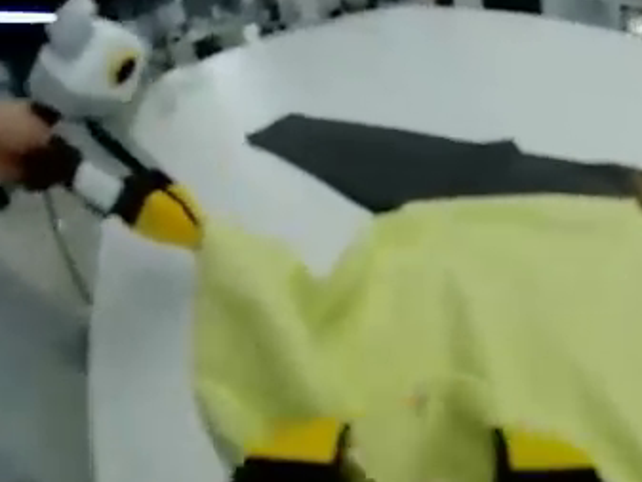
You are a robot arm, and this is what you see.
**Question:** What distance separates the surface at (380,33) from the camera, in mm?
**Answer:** 1017

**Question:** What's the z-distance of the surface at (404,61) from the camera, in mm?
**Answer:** 687

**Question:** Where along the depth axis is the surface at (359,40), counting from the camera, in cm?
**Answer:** 97.1

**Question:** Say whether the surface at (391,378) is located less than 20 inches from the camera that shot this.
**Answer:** yes

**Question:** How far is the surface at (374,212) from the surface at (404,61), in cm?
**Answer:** 49.7

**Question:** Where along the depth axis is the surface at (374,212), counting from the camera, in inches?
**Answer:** 12.5

